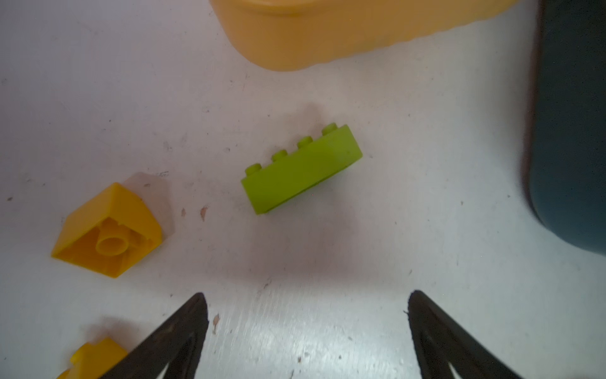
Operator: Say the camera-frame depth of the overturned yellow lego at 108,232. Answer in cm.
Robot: I'd say 11.1 cm.
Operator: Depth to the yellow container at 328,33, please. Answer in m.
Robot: It's 0.109 m away.
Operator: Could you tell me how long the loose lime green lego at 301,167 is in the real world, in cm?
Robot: Maybe 6.3 cm.
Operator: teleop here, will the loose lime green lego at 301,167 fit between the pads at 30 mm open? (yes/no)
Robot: yes
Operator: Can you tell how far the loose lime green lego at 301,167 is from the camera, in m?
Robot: I'd say 0.111 m.
